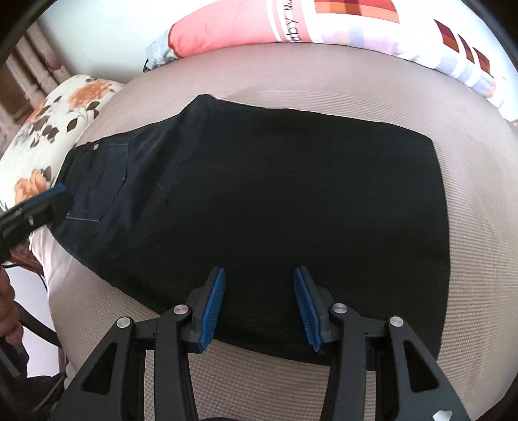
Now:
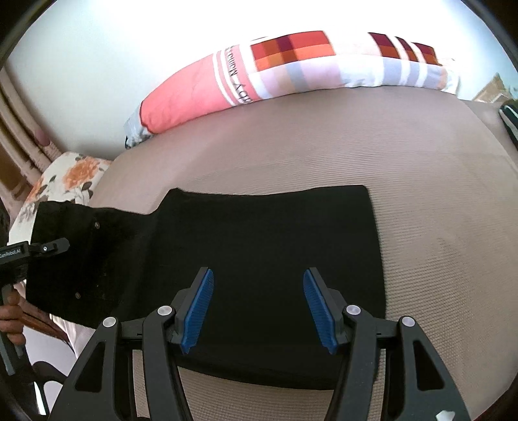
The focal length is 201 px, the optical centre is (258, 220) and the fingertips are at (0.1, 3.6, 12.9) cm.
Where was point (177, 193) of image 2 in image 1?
[206, 99]
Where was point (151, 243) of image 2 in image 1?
[166, 151]
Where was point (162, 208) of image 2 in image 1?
[185, 113]
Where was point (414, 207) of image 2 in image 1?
[469, 179]
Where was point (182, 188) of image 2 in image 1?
[213, 95]
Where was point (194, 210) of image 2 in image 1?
[226, 119]
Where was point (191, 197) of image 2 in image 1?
[223, 106]
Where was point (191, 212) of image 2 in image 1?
[222, 121]
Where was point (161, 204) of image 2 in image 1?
[185, 110]
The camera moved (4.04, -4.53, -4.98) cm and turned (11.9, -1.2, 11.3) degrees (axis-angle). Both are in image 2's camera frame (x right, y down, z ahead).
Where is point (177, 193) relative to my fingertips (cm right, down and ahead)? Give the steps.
Same point in image 1: (206, 99)
Lens distortion: too large to triangulate
Depth by eye ≈ 28.9 cm
Right of the camera ≈ -12.5 cm
Down from the camera ≈ -4.2 cm
Offset = (right, down, depth) - fingertips = (-12.5, -4.2, 28.9) - (0.1, 3.6, 12.9) = (-12.6, -7.8, 16.0) cm
Would closing now pinch that exact spot? no
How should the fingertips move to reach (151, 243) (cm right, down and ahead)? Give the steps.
Same point in image 1: (166, 151)
Lens distortion: too large to triangulate
Depth by eye ≈ 25.9 cm
Right of the camera ≈ -15.5 cm
Down from the camera ≈ 3.3 cm
Offset = (right, down, depth) - fingertips = (-15.5, 3.3, 25.9) - (0.1, 3.6, 12.9) = (-15.6, -0.3, 13.0) cm
Would closing now pinch that exact spot? no
